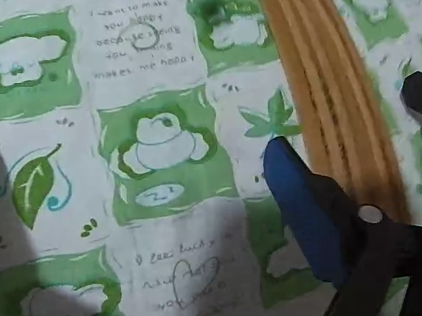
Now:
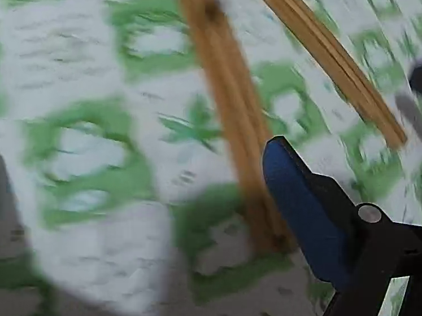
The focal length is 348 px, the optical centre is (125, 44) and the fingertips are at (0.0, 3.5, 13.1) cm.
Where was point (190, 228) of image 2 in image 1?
[265, 227]
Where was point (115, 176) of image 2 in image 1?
[194, 170]
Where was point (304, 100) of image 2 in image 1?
[378, 98]
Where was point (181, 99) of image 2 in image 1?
[262, 92]
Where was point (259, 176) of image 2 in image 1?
[335, 175]
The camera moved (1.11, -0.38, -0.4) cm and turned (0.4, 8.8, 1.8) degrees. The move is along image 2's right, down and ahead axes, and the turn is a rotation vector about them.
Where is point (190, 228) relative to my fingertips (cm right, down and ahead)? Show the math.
In image 1: (265, 227)
Lens distortion: too large to triangulate
Estimated depth ≈ 11.4 cm
Right of the camera ≈ 2.4 cm
Down from the camera ≈ 6.8 cm
From the fingertips = (right, down, depth) - fingertips = (2.4, 6.8, 11.4) - (0.0, 3.5, 13.1) = (2.4, 3.3, -1.7) cm
Between the fingers? no
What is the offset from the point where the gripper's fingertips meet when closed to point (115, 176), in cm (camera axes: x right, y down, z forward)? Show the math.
In image 1: (194, 170)
Lens distortion: too large to triangulate
Estimated depth ≈ 12.0 cm
Right of the camera ≈ -0.4 cm
Down from the camera ≈ 4.8 cm
From the fingertips = (right, down, depth) - fingertips = (-0.4, 4.8, 12.0) - (0.0, 3.5, 13.1) = (-0.4, 1.3, -1.1) cm
Between the fingers? yes
